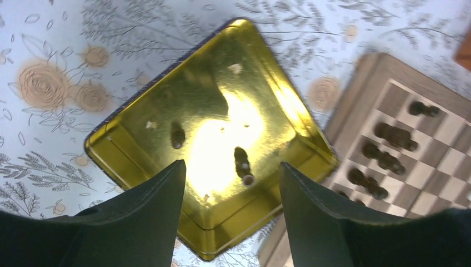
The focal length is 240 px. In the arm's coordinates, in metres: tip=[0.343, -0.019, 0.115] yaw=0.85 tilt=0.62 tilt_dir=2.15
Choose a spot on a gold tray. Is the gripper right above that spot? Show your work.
Gold tray: at (224, 92)
Where the gripper would land: (215, 126)
Offset right in the image: about 0.009 m
Offset up in the image: about 0.035 m
Image right, in the arm's axes = (cos(yaw), sin(yaw)) = (cos(0.85), sin(0.85)) = (0.660, 0.751)
Image up, in the arm's axes = (-sin(yaw), cos(yaw)) = (-0.751, 0.660)
Move = offset right * image right + offset up * image up = 0.009 * (0.660, 0.751) + 0.035 * (-0.751, 0.660) = (-0.020, 0.030) m
Target = tip + move = (0.343, -0.019) + (-0.020, 0.030) = (0.323, 0.011) m
Distance to move = sqrt((-0.020)^2 + 0.030^2) = 0.036 m
Lined up (within 0.02 m)? 0.036 >= 0.02, so no
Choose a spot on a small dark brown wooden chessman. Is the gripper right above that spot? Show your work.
Small dark brown wooden chessman: at (395, 134)
Where the gripper would land: (215, 126)
Offset right in the image: about 0.183 m
Offset up in the image: about -0.008 m
Image right, in the arm's axes = (cos(yaw), sin(yaw)) = (cos(0.85), sin(0.85)) = (0.660, 0.751)
Image up, in the arm's axes = (-sin(yaw), cos(yaw)) = (-0.751, 0.660)
Move = offset right * image right + offset up * image up = 0.183 * (0.660, 0.751) + (-0.008) * (-0.751, 0.660) = (0.127, 0.132) m
Target = tip + move = (0.343, -0.019) + (0.127, 0.132) = (0.470, 0.113) m
Distance to move = sqrt(0.127^2 + 0.132^2) = 0.183 m
Lined up (within 0.02 m)? 0.183 >= 0.02, so no
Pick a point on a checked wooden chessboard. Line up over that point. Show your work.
Checked wooden chessboard: at (429, 189)
Where the gripper would land: (215, 126)
Offset right in the image: about 0.264 m
Offset up in the image: about -0.088 m
Image right, in the arm's axes = (cos(yaw), sin(yaw)) = (cos(0.85), sin(0.85)) = (0.660, 0.751)
Image up, in the arm's axes = (-sin(yaw), cos(yaw)) = (-0.751, 0.660)
Move = offset right * image right + offset up * image up = 0.264 * (0.660, 0.751) + (-0.088) * (-0.751, 0.660) = (0.240, 0.140) m
Target = tip + move = (0.343, -0.019) + (0.240, 0.140) = (0.583, 0.121) m
Distance to move = sqrt(0.240^2 + 0.140^2) = 0.278 m
Lined up before moving (within 0.02 m)? 0.278 >= 0.02, so no
